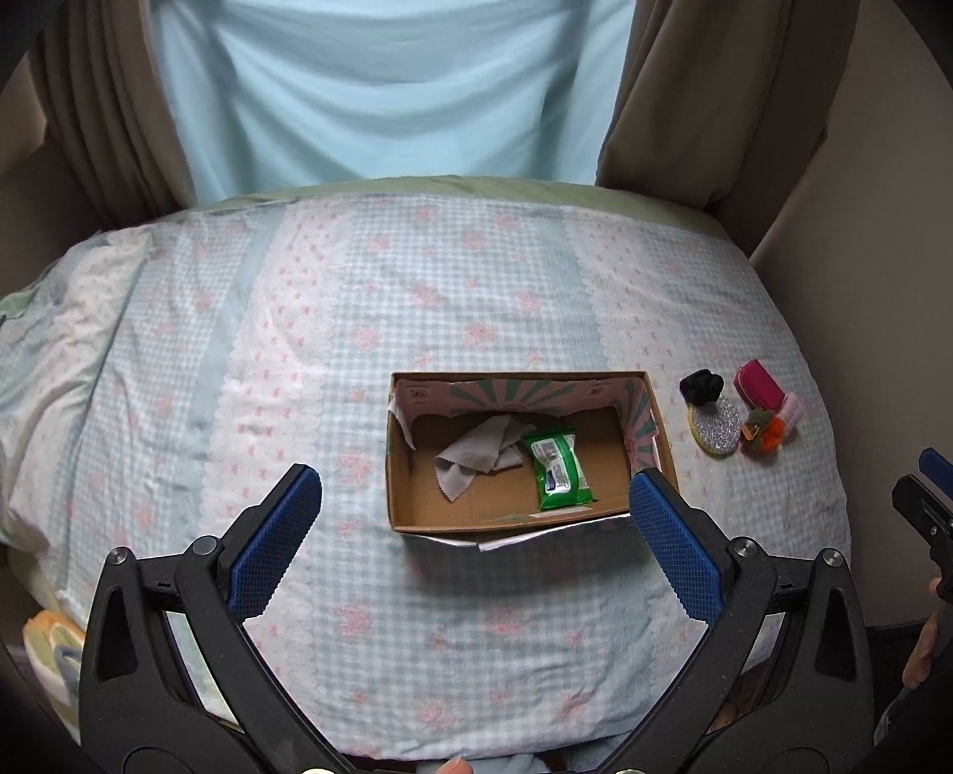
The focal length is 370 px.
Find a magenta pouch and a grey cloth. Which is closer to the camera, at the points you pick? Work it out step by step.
Magenta pouch: at (758, 384), depth ~ 50.6 cm
Grey cloth: at (471, 456), depth ~ 43.8 cm
Compare the depths: 43.8 < 50.6
Answer: grey cloth
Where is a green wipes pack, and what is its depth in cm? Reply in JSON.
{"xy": [560, 471], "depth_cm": 42.0}
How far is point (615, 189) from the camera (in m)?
0.847
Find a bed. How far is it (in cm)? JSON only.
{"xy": [417, 298], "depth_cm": 57.8}
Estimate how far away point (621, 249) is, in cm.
67.8
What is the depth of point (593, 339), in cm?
56.8
